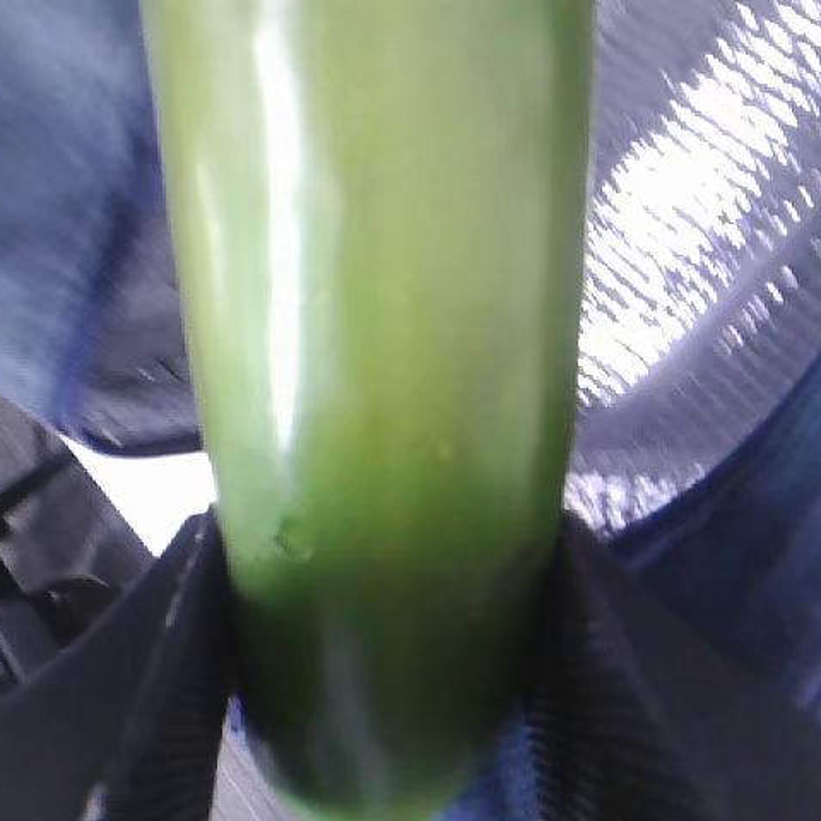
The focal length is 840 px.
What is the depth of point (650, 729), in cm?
6.8
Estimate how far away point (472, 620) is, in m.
0.095
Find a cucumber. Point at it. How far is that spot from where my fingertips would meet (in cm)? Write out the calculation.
Where the fingertips would meet: pixel (380, 555), depth ≈ 12.1 cm
Cucumber: pixel (375, 158), depth ≈ 7.3 cm
Ahead = object depth - fingertip depth = 7.3 - 12.1 = -4.8 cm
Right of the fingertips ≈ 0.0 cm
Down from the fingertips ≈ -4.5 cm
Total distance = √(ahead² + right² + down²) = √((-4.8)² + 0.0² + (-4.5)²) = 6.6 cm
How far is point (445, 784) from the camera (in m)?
0.105
